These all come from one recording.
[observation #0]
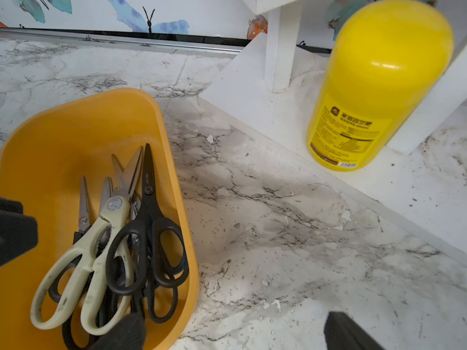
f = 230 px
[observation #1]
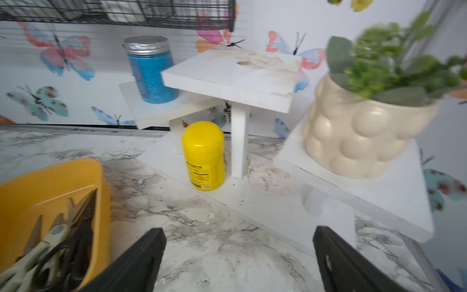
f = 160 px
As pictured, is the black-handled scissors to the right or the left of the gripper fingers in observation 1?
Left
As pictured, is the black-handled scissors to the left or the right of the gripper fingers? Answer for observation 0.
Left
